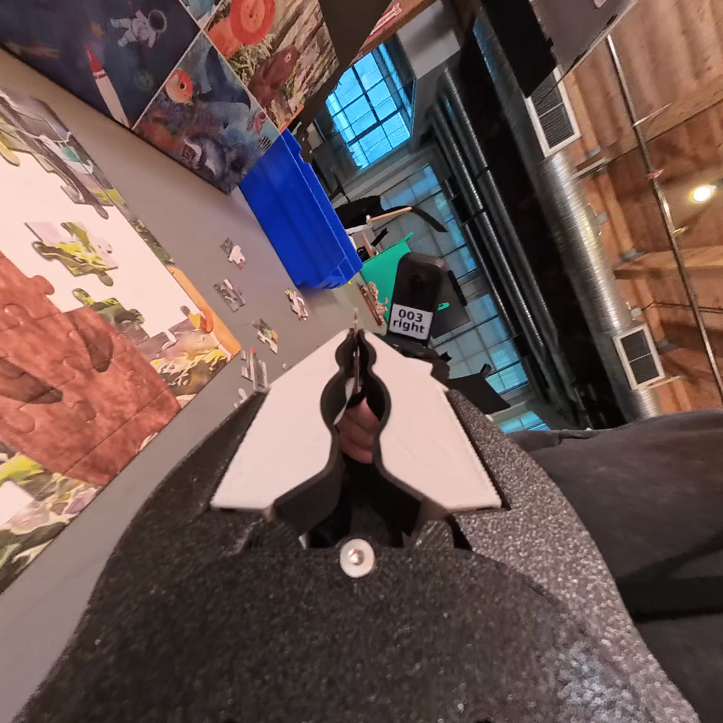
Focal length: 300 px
- camera-to-point at column 279, row 682 distance: 3.9 cm.
- deeper object, the point at column 219, row 508 vs the point at column 420, row 61: The point at column 420, row 61.
- dist the point at column 279, row 682 to the point at column 219, row 508: 3.2 cm.
- real distance the point at column 420, row 61 to the point at column 124, row 502: 621.6 cm.
- depth reading for the point at column 574, row 389: 473.6 cm.
- depth difference (the point at column 39, row 45 farther than the point at column 124, row 502): 6.7 cm.
